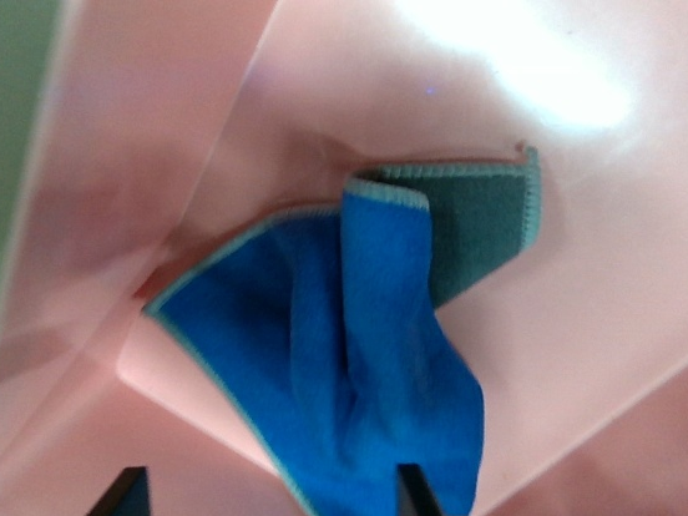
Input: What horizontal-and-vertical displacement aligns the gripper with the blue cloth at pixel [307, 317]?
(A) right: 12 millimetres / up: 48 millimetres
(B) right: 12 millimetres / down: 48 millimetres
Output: (A)
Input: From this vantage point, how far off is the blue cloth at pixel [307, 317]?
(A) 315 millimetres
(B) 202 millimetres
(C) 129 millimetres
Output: (B)
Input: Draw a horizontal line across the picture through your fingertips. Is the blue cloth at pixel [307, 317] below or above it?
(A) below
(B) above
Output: (B)
